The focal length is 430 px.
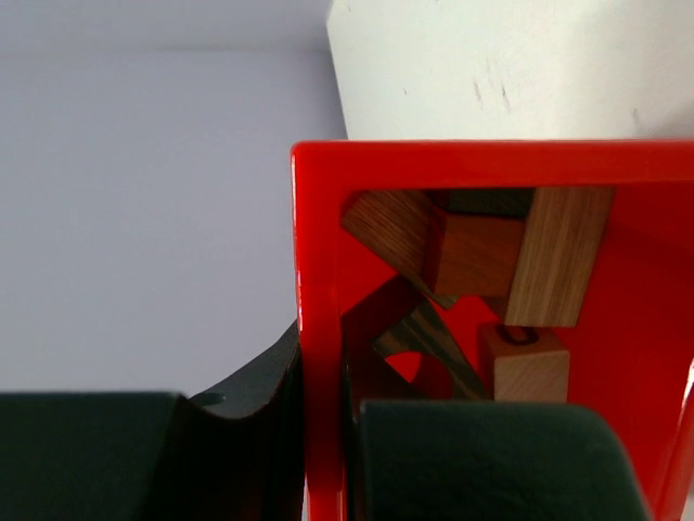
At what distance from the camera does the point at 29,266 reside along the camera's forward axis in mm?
486

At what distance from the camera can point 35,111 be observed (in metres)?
0.508

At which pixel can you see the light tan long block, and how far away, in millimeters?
(558,255), 151 millimeters

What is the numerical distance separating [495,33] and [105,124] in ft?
1.569

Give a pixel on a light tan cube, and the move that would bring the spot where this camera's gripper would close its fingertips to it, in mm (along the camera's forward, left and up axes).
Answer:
[526,368], offset (9, -74, -22)

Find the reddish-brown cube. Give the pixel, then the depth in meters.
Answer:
(474, 257), 0.149 meters

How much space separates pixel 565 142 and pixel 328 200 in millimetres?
54

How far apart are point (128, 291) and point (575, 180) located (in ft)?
1.696

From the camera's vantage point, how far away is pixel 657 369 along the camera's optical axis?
148 mm

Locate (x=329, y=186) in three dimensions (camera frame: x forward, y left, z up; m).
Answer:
(0.092, 0.004, 0.017)

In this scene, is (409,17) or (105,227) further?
(105,227)

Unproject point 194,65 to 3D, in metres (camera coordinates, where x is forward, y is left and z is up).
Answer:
(0.558, 0.200, 0.261)

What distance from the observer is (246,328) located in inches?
20.80

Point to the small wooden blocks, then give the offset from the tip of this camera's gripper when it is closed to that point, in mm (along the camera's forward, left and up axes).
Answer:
(434, 338), offset (1, -37, -9)

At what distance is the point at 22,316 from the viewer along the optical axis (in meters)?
0.477

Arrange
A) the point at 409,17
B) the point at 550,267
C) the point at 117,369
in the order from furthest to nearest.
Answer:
the point at 117,369, the point at 409,17, the point at 550,267

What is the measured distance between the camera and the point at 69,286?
0.492 m

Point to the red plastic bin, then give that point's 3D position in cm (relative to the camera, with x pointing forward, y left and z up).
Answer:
(317, 272), at (9.7, 0.6, -0.2)

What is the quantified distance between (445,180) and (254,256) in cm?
46.9

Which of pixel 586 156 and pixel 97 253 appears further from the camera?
pixel 97 253

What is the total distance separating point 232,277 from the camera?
53.3cm

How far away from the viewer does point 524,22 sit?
8.71 inches
